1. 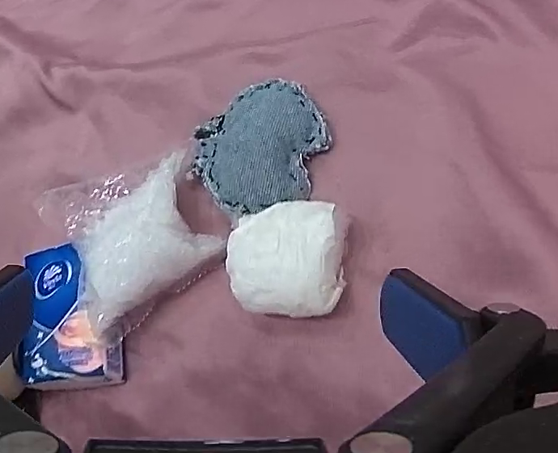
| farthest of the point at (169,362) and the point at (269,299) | The point at (169,362) |
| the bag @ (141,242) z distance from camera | 10 inches |
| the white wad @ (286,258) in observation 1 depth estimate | 9 inches |
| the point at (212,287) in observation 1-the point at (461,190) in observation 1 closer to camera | The point at (461,190) in observation 1 |
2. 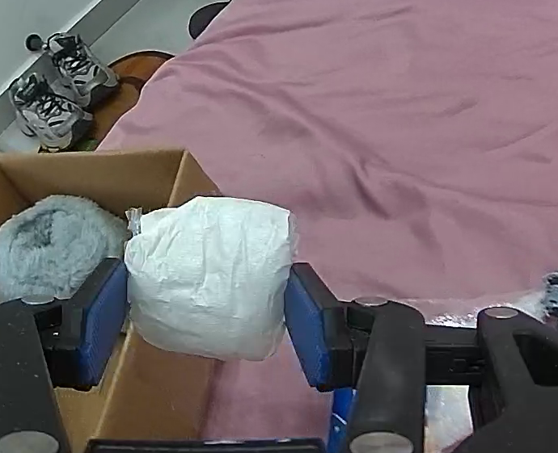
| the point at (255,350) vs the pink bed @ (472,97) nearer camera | The point at (255,350) |
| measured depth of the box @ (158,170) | 13 inches |
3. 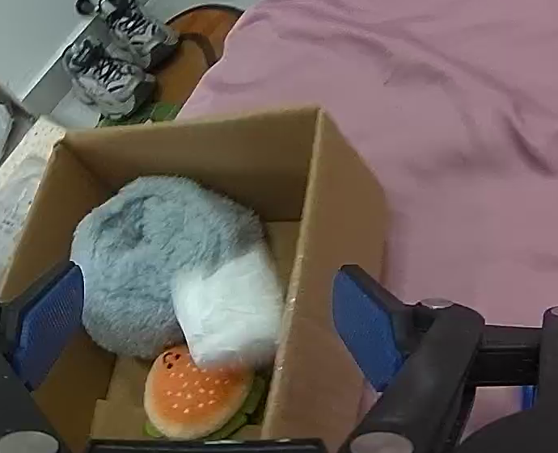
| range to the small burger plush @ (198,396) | 11 inches |
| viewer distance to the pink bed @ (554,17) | 12 inches |
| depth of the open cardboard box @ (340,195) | 9 inches |
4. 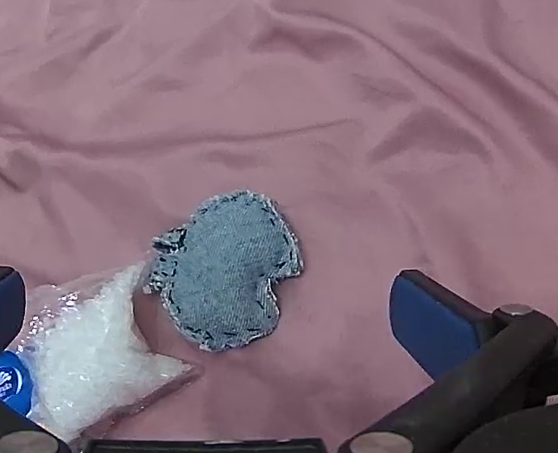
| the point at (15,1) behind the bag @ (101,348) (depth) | 6 inches |
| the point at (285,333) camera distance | 9 inches |
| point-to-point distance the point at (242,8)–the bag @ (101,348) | 7 inches |
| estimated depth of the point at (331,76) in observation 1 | 11 inches |
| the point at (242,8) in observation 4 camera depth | 12 inches |
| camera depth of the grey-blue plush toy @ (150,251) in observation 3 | 11 inches |
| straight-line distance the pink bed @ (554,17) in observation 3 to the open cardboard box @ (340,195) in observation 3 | 8 inches |
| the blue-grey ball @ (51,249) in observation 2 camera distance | 13 inches |
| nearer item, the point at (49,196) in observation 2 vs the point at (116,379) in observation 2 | The point at (116,379) in observation 2 |
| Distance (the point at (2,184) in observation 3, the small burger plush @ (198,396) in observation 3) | 43 inches |
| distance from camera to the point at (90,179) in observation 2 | 14 inches |
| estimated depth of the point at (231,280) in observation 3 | 11 inches |
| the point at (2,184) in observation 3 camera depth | 47 inches |
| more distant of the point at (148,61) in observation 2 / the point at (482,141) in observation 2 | The point at (148,61) in observation 2 |
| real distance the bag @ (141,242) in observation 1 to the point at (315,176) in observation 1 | 3 inches |
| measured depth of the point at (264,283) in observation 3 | 11 inches |
